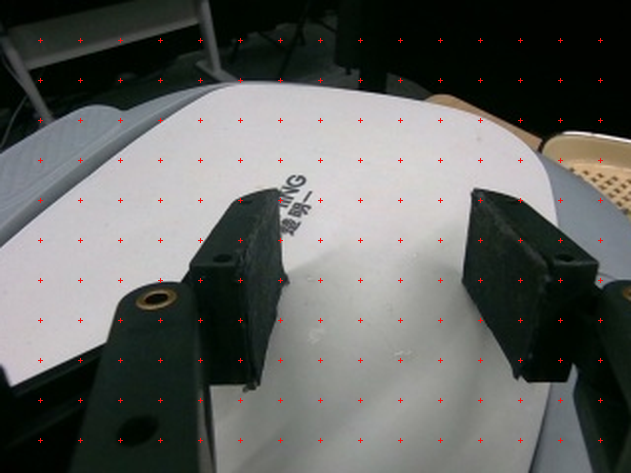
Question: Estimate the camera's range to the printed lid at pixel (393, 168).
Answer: The distance between the lens and the printed lid at pixel (393, 168) is 14.0 centimeters.

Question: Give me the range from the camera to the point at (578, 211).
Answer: From where the picture was taken, the point at (578, 211) is about 13.1 centimeters away.

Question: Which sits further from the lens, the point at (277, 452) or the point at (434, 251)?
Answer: Between the point at (434, 251) and the point at (277, 452), the more distant from the lens is the point at (434, 251).

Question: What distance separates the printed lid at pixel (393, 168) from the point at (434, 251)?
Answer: The actual distance between the printed lid at pixel (393, 168) and the point at (434, 251) is close to 4.7 centimeters.

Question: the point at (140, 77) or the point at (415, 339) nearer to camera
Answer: Of the two, the point at (140, 77) and the point at (415, 339), the one nearest the camera is the point at (415, 339).

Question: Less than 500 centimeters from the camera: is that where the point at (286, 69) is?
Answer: yes

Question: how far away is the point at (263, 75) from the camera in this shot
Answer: The distance from the camera to the point at (263, 75) is 205.3 centimeters.

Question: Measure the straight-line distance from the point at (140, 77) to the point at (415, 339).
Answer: Measured point to point, the point at (140, 77) and the point at (415, 339) are 235.1 centimeters apart.

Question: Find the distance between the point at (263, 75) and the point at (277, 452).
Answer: Measured point to point, the point at (263, 75) and the point at (277, 452) are 214.7 centimeters apart.

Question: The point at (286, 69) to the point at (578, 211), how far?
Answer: Between the point at (286, 69) and the point at (578, 211), the distance is 209.3 centimeters.

